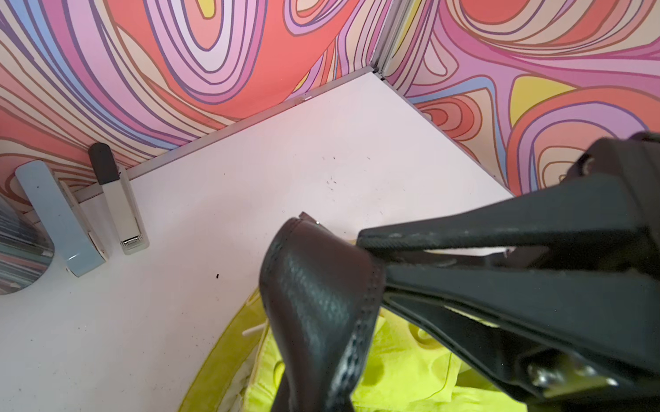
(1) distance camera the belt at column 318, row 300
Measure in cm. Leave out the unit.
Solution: 8.0
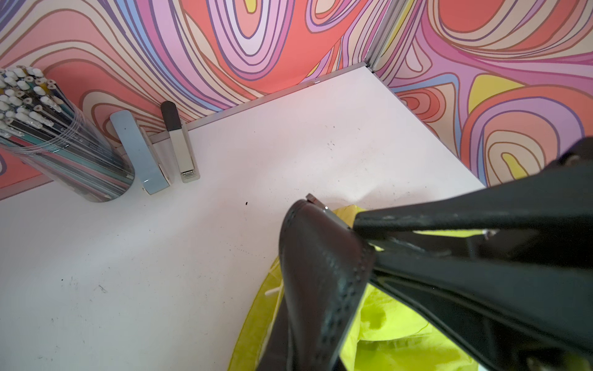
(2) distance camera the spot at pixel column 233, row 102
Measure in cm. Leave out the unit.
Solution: 52.7
